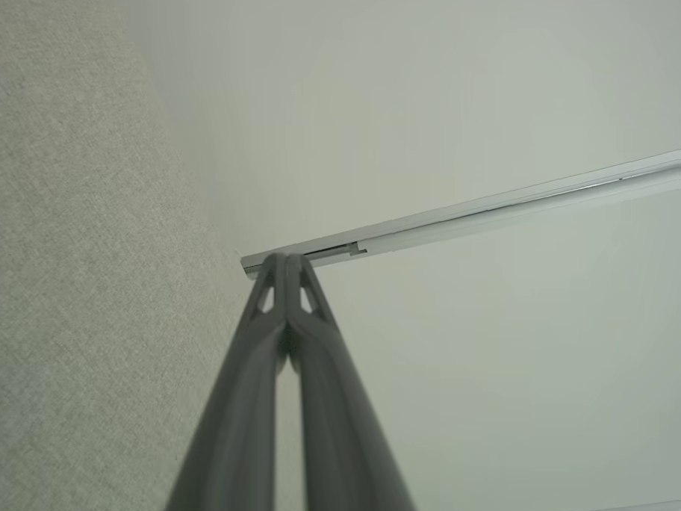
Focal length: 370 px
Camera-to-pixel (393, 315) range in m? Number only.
0.73
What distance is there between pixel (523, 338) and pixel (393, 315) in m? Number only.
0.24
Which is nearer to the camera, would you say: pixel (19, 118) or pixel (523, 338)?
pixel (19, 118)
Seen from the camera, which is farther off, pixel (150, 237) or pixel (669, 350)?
pixel (669, 350)
